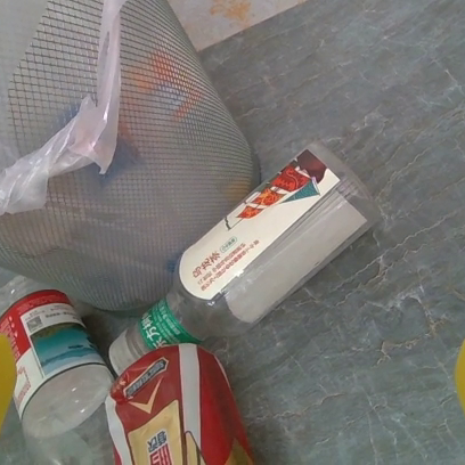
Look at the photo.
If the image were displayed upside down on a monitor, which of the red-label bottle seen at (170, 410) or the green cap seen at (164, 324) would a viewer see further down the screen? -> the green cap
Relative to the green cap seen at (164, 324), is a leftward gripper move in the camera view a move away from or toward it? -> toward
